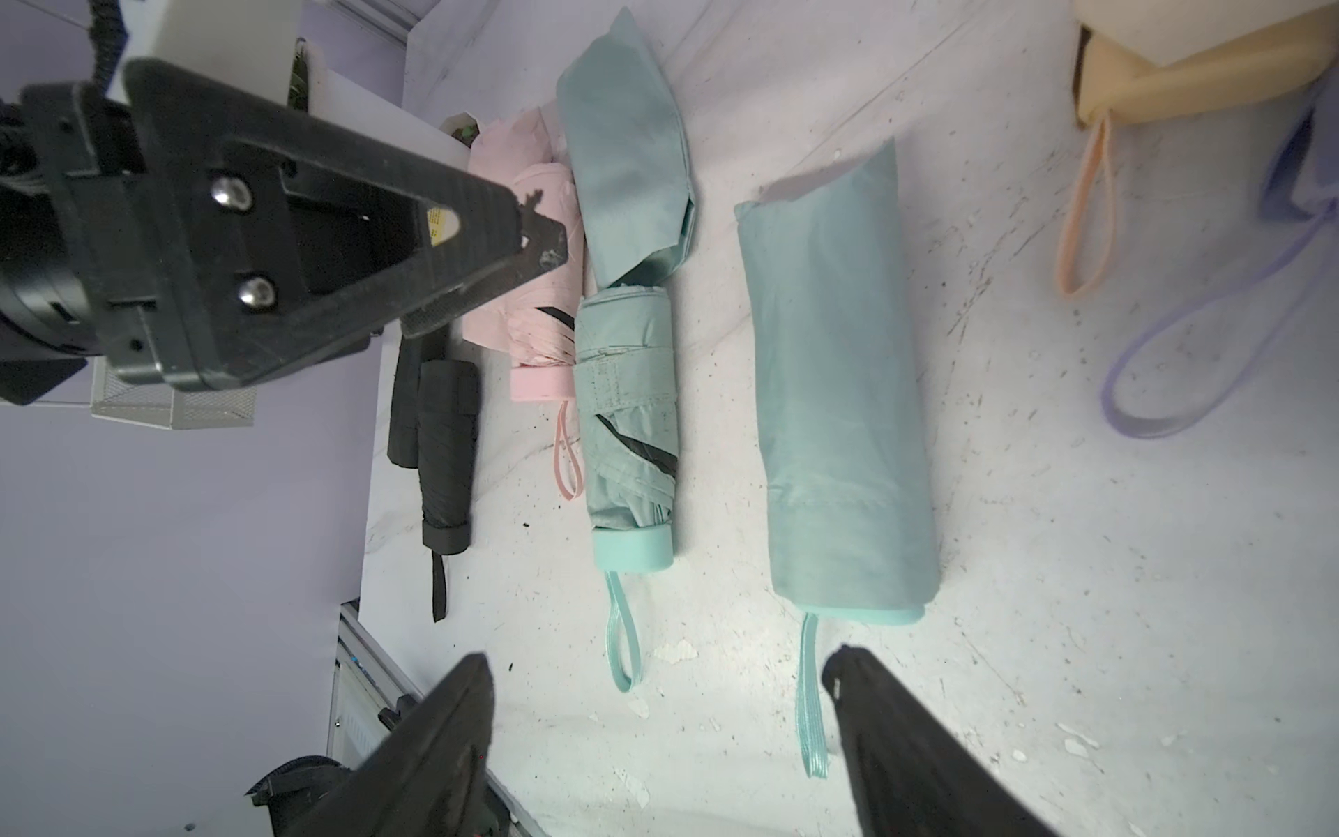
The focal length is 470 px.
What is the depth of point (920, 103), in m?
0.21
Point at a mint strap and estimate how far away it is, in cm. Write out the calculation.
Location: (621, 617)
Edge pixels: (610, 572), (629, 689)
Span in pixels = sqrt((629 - 610)^2 + (689 - 572)^2) = 119 px
Actual span: about 7.5 cm
Depth = focal length * actual span / span in pixels = 470 * 7.5 / 119 = 29.6 cm
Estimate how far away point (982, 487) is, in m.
0.19
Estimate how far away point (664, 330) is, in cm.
27.8
